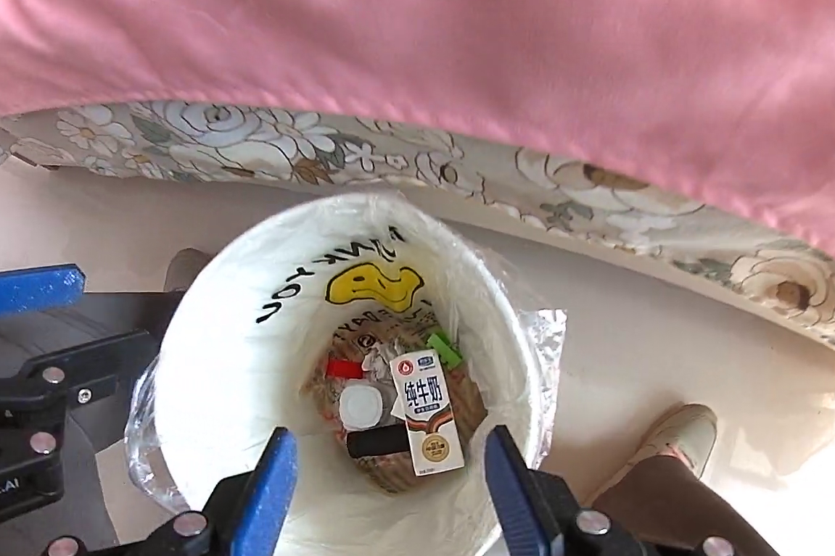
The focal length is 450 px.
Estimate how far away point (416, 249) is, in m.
0.310
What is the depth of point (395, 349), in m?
0.508
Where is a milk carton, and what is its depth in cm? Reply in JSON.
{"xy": [429, 412], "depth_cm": 43.6}
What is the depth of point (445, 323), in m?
0.402
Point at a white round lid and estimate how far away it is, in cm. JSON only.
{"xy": [360, 405], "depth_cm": 47.9}
